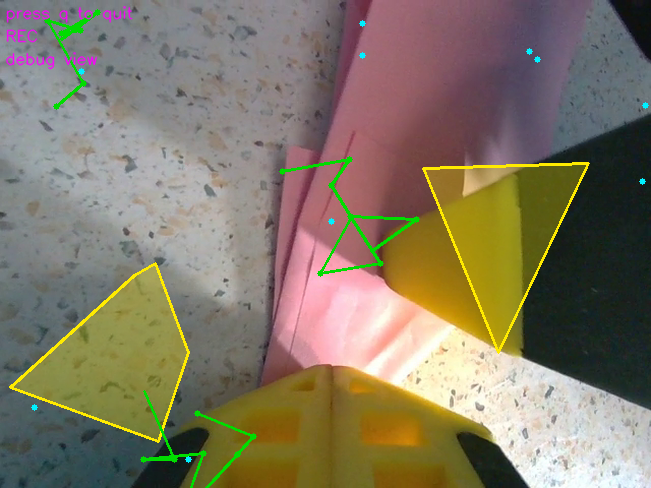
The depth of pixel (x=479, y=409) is 4.7 inches.
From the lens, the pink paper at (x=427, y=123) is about 4.9 inches away.
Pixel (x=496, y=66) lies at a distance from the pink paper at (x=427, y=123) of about 1.8 inches.
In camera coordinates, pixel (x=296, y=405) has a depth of 2.8 inches.
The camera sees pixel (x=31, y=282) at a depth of 2.8 inches.
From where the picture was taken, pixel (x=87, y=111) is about 3.1 inches away.
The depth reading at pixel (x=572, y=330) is 2.8 inches.
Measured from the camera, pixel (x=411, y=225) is 3.8 inches away.
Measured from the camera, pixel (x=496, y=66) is 5.7 inches away.
